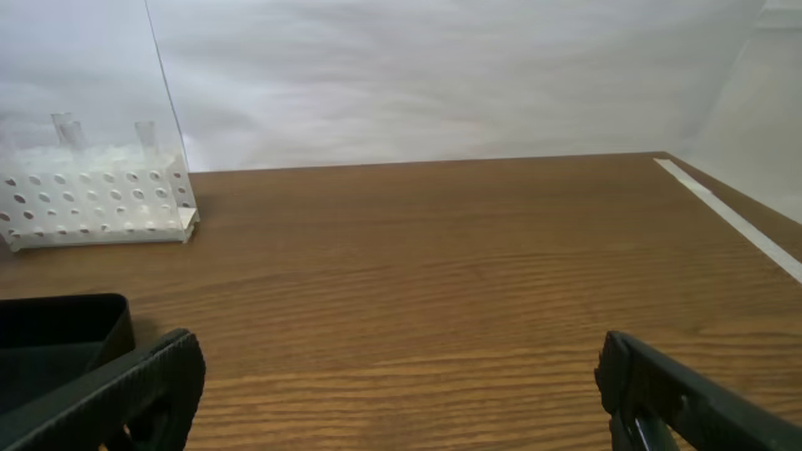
- Operator check: the black tray at (57,332) left or right of TCP?
- From what I can see, left.
- How far is it, along the gripper's heading, from the fingertips to the black tray at (57,332)? A rough figure will do.
- 16 cm from the fingertips.
- Lateral shift needed to align the end effector with the rack at (93,199)? A rough figure will do.
- I'd say 31 cm left.
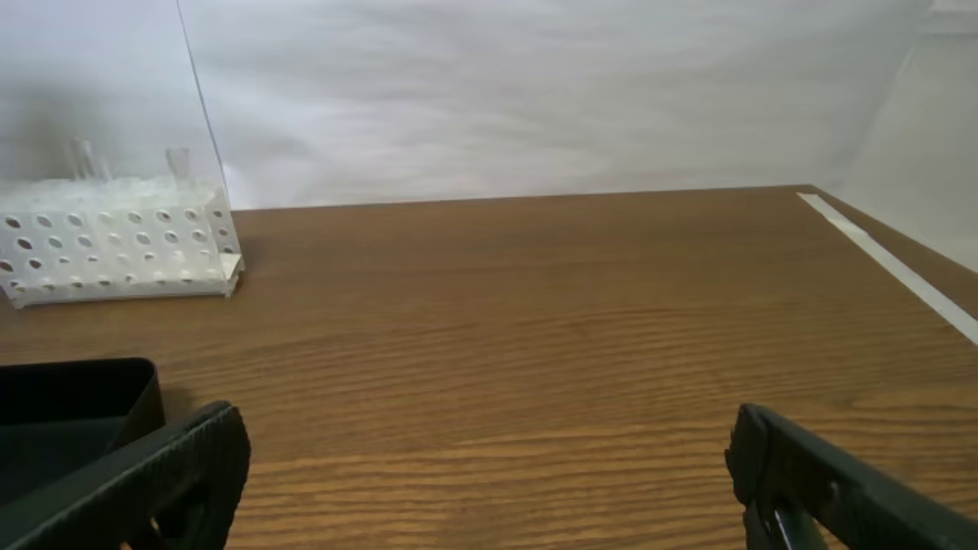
- Operator check: the tray at (69,405) left or right of TCP?
- From what I can see, left.
- How far is it, along the gripper's heading, from the fingertips to the rack at (113,243)? A rough figure will do.
- 29 cm from the fingertips.
- Lateral shift needed to align the end effector with the rack at (113,243)? A rough figure will do.
- I'd say 31 cm left.
